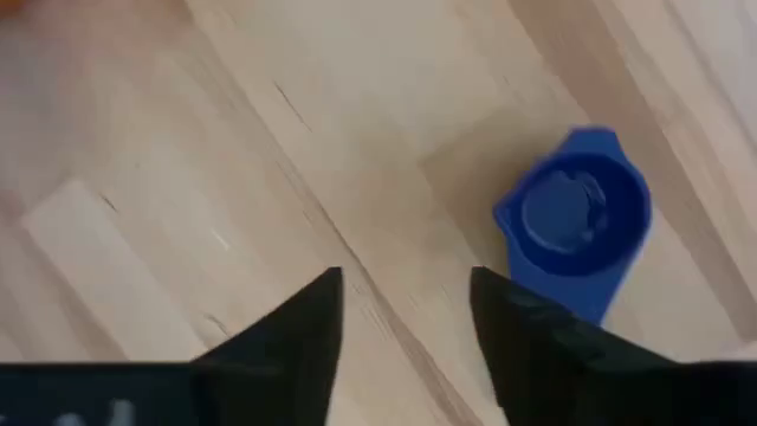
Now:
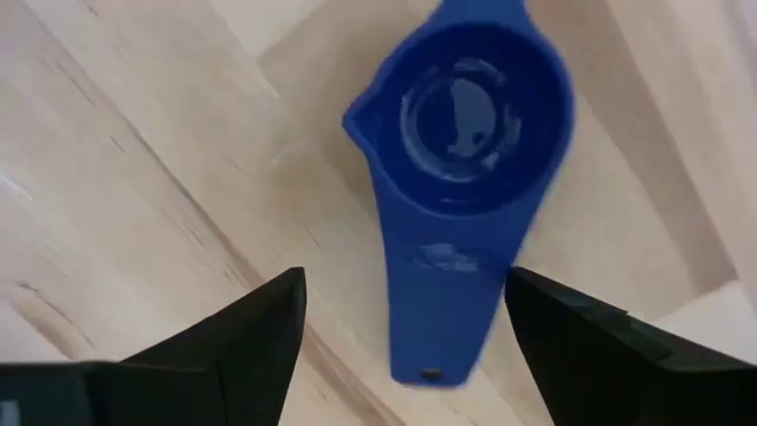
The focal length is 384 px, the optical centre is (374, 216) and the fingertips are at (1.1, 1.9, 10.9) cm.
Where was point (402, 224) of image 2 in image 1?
[525, 283]
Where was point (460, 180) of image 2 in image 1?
[565, 250]
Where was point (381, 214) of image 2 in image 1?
[511, 272]
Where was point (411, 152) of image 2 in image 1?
[529, 230]
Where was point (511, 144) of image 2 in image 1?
[602, 228]
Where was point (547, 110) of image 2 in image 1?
[633, 211]
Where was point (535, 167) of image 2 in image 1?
[621, 246]
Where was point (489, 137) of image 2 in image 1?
[585, 223]
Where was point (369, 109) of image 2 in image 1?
[510, 204]
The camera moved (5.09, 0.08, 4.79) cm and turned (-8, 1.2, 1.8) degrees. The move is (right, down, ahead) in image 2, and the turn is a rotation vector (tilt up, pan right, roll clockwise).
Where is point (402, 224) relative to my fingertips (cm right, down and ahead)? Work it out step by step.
In image 1: (525, 283)
Lens distortion: small
With the camera's turn undone = (525, 283) rotated by (8, -1.2, -1.8) degrees = (515, 224)
Parallax in x = 515 - 402 = 113 px
Pixels from centre = 515 - 374 = 141 px
Depth = (focal length × move right - pixels from centre × move ahead) / parallax = (384 × 5.09 - 141 × 4.79) / 113 = (1954.56 - 675.39) / 113 = 1279.17 / 113 = 11.3 cm
Right of the camera = (x - centre x) × depth / focal length = (402 - 374) × 11.3 / 384 = 0.8 cm
Down from the camera = (y - centre y) × depth / focal length = (224 - 216) × 11.3 / 384 = 0.2 cm
From the fingertips = (right, down, depth) - fingertips = (0.8, 0.2, 11.3) - (1.1, 1.9, 10.9) = (-0.3, -1.7, 0.4) cm
Between the fingers? maybe
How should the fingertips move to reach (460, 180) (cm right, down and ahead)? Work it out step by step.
In image 1: (565, 250)
Lens distortion: small
With the camera's turn undone = (565, 250) rotated by (8, -1.2, -1.8) degrees = (555, 190)
Parallax in x = 555 - 460 = 95 px
Pixels from centre = 555 - 374 = 181 px
Depth = (focal length × move right - pixels from centre × move ahead) / parallax = (384 × 5.09 - 181 × 4.79) / 95 = (1954.56 - 866.99) / 95 = 1087.57 / 95 = 11.4 cm
Right of the camera = (x - centre x) × depth / focal length = (460 - 374) × 11.4 / 384 = 2.6 cm
Down from the camera = (y - centre y) × depth / focal length = (180 - 216) × 11.4 / 384 = -1.1 cm
From the fingertips = (right, down, depth) - fingertips = (2.6, -1.1, 11.4) - (1.1, 1.9, 10.9) = (1.5, -3.0, 0.5) cm
Between the fingers? no
